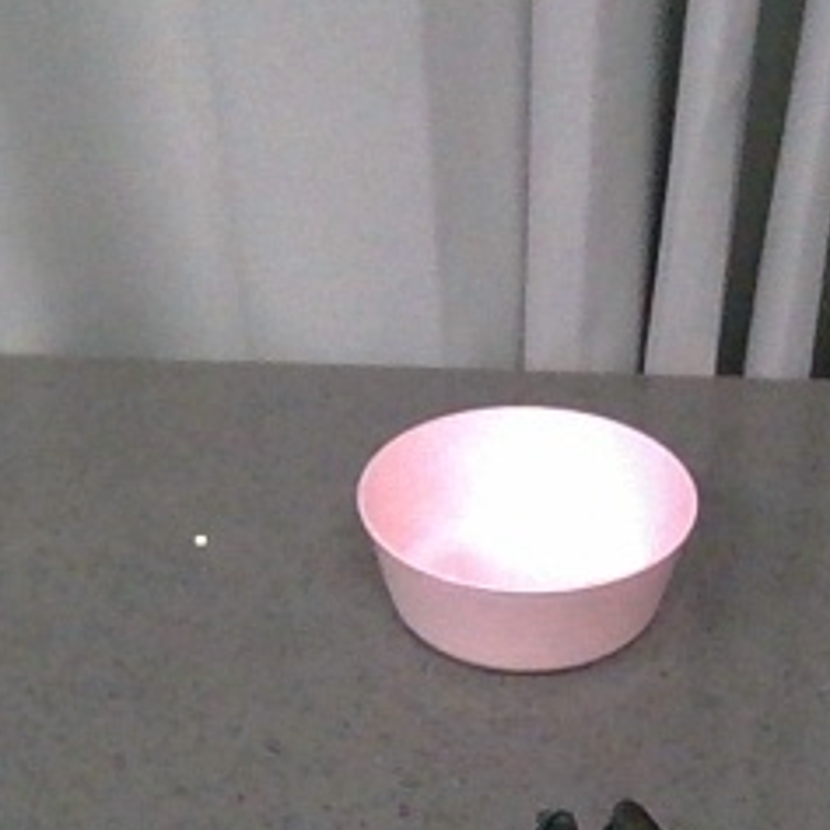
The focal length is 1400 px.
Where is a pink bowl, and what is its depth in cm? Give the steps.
Pixel: (527, 530)
Edge pixels: (372, 539), (688, 539)
Size in pixels = 688 − 372 = 316 px
True size ≈ 11.1 cm
Depth = focal length × true size / size in pixels = 1400 × 11.1 / 316 = 49.2 cm
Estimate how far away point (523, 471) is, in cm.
54.4
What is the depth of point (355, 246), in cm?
64.7
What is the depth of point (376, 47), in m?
0.586
